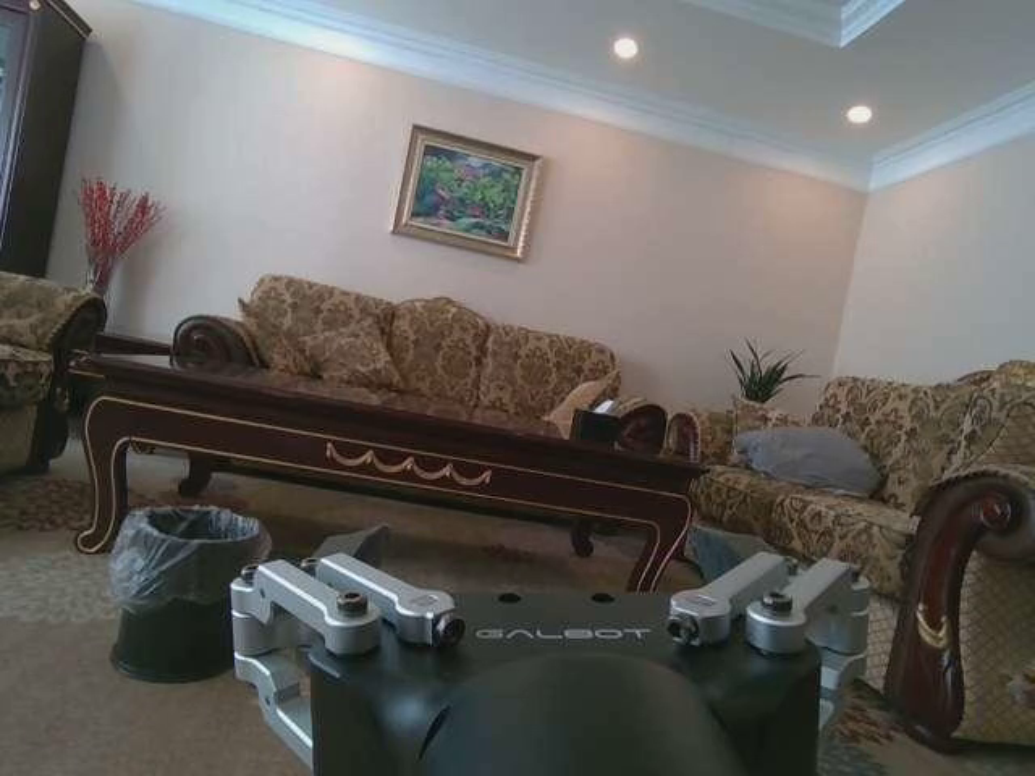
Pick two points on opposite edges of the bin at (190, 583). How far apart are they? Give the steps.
True size ≈ 34.0 cm
Edge pixels: (190, 506), (190, 681)
Size in pixels = 681 − 506 = 175 px
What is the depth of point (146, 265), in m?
3.543
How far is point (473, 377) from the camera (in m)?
3.515
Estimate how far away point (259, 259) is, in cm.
363.4
